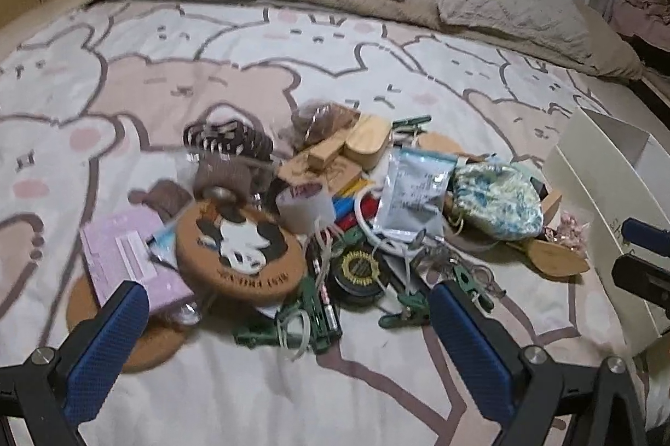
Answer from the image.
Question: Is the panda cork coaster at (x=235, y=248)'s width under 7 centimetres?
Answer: No

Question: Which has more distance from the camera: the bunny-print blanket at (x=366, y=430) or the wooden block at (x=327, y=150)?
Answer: The wooden block

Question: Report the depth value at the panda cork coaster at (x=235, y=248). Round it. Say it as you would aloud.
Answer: Twenty-three centimetres

